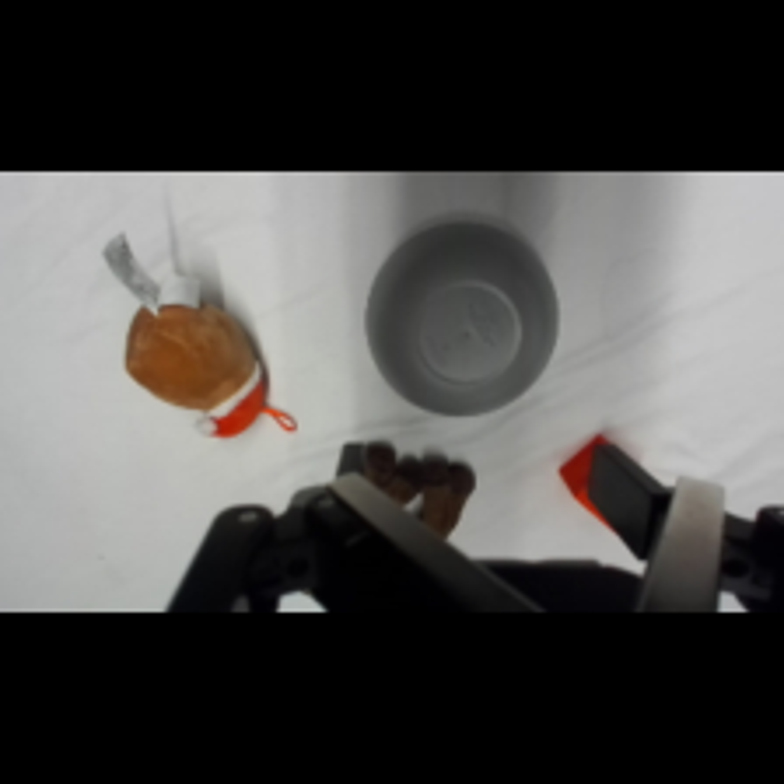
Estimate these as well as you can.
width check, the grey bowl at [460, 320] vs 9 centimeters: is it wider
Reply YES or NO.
YES

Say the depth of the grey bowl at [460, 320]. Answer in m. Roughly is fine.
0.33 meters

